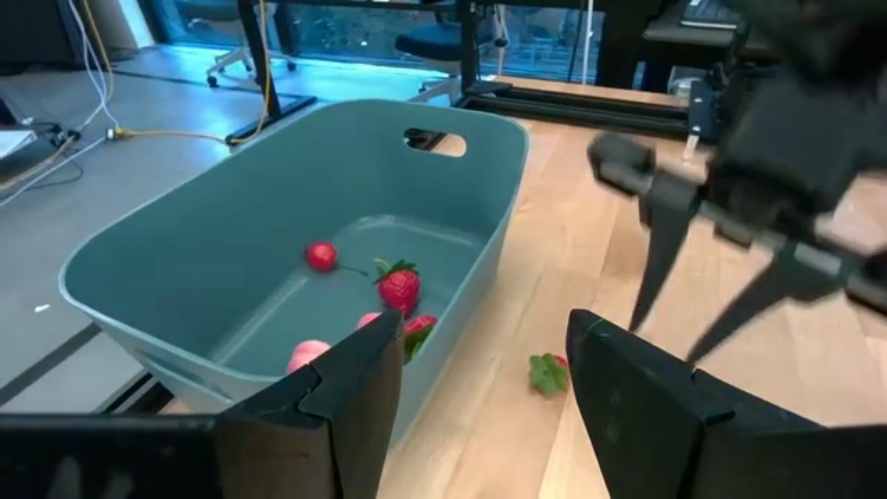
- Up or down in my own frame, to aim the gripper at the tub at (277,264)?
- down
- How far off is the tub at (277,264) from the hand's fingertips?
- 294 mm
